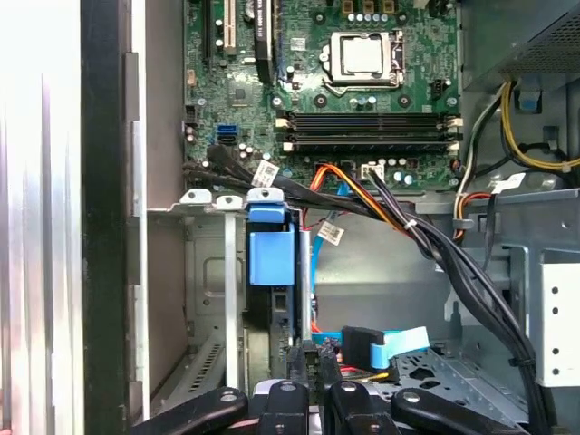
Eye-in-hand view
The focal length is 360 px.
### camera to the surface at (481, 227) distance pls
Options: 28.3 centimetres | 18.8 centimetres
28.3 centimetres

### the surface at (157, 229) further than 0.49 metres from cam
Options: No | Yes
No

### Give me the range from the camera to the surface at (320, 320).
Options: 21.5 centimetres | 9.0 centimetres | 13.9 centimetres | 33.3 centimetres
33.3 centimetres

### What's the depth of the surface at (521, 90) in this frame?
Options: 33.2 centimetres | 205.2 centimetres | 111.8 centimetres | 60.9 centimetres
33.2 centimetres

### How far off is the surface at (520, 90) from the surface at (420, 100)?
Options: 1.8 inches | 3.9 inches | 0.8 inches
3.9 inches

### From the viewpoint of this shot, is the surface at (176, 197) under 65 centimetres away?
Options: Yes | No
Yes

